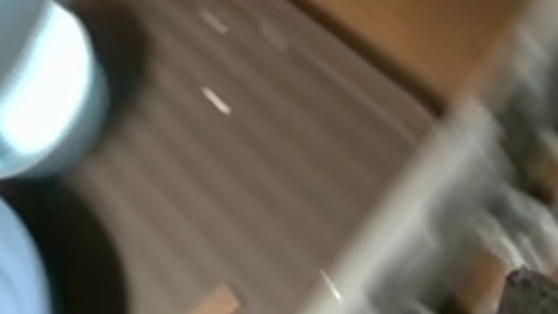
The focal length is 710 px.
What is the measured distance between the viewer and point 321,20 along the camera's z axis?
421 mm

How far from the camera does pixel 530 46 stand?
0.931 feet

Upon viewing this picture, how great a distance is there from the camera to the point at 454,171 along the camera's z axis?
0.278m

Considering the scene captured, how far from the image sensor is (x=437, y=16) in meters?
0.404

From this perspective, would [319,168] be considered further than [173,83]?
No

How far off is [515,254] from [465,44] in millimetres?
114

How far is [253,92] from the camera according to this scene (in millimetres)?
415

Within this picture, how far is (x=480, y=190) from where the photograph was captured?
12.73 inches

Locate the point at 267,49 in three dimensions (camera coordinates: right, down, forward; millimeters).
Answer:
(-8, -64, 420)

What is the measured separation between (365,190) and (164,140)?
0.391ft

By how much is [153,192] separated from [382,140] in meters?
0.131

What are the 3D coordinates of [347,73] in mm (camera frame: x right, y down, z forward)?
(36, -47, 402)

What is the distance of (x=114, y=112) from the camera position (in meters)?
0.435

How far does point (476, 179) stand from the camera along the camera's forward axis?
0.314 metres

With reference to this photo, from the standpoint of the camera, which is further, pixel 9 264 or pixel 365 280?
pixel 9 264

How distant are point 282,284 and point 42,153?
15.3 cm

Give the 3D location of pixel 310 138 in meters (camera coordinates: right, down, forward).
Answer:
(0.016, -0.011, 0.398)

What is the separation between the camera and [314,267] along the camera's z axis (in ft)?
1.235

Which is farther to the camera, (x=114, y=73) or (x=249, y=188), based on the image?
(x=114, y=73)

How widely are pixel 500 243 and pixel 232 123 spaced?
0.150 meters

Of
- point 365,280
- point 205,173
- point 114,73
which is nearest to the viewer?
point 365,280

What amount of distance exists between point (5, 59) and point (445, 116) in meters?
0.270

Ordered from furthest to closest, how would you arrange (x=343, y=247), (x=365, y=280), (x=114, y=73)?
1. (x=114, y=73)
2. (x=343, y=247)
3. (x=365, y=280)
